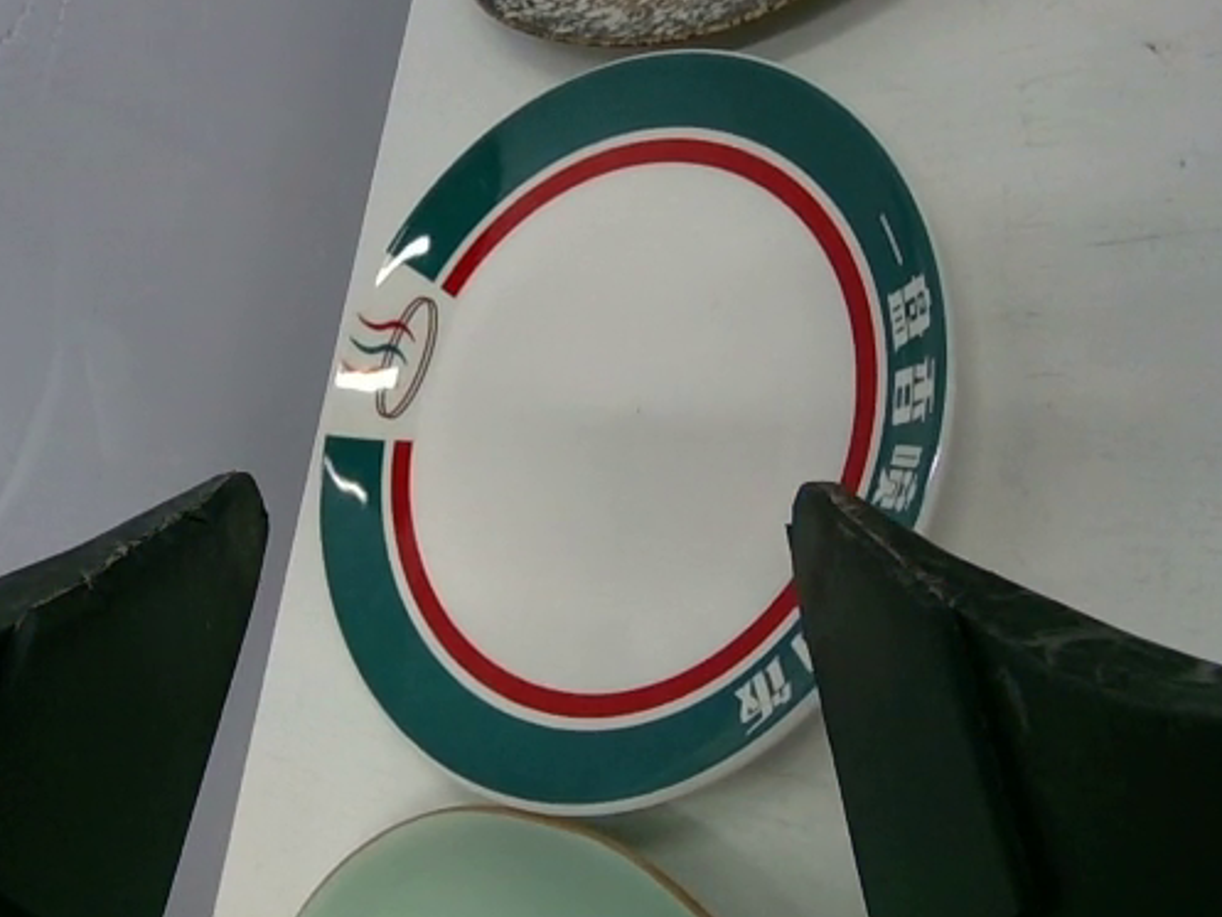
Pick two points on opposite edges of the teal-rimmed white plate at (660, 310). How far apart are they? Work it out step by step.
Actual size ≈ 19.1 cm
Edge pixels: (431, 756), (823, 94)
Size in the image = √((823 − 431)² + (756 − 94)²) = 769 px
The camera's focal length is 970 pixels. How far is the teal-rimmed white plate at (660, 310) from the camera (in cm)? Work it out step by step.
Depth = focal length × actual size ÷ size in the image = 970 × 19.1 ÷ 769 = 24.1 cm
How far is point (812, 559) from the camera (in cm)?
13.8
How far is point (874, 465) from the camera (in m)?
0.206
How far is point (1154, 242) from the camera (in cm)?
19.4
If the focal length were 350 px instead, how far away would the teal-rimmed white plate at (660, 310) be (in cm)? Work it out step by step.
Depth = focal length × actual size ÷ size in the image = 350 × 19.1 ÷ 769 = 8.7 cm
